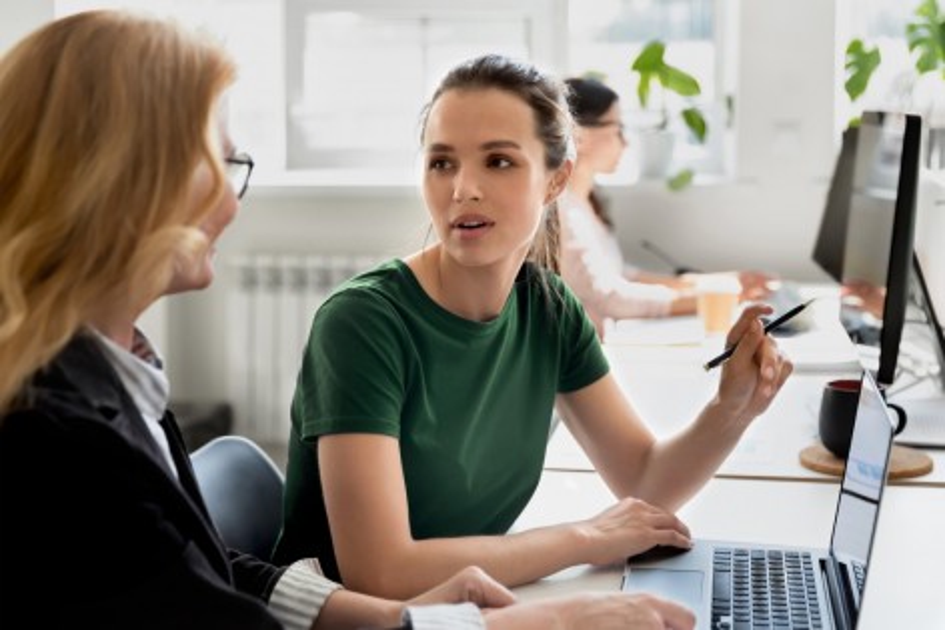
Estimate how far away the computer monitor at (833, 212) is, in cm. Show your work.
Edge pixels: (851, 124), (834, 279)
Real span ≈ 37.4 cm
Apparent span = √((851 - 834)² + (279 - 124)²) = 156 px
Focal length ≈ 1380 px
Depth = focal length × real span / apparent span = 1380 × 37.4 / 156 = 330.8 cm
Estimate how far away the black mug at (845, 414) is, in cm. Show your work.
Edge pixels: (818, 419), (906, 419)
Real span ≈ 12.2 cm
Apparent span = 906 - 818 = 88 px
Depth = focal length × real span / apparent span = 1380 × 12.2 / 88 = 191.3 cm
